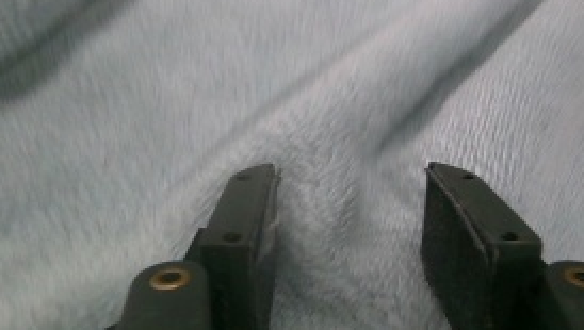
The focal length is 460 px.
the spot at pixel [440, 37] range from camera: 163 millimetres
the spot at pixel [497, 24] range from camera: 179 millimetres
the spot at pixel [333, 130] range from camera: 121 millimetres
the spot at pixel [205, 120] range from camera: 138 millimetres
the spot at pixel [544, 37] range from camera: 169 millimetres
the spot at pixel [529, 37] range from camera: 169 millimetres
